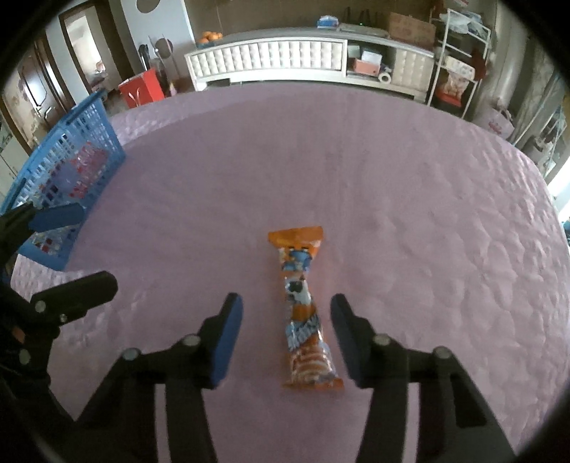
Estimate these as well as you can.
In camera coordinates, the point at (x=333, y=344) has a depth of 5.4 inches.
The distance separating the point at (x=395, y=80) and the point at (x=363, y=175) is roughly 56.6 inches.
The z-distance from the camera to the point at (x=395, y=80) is 39.7 inches.
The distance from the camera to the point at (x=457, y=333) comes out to 4.9 inches.
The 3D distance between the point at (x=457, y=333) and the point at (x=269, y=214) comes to 7.7 inches.
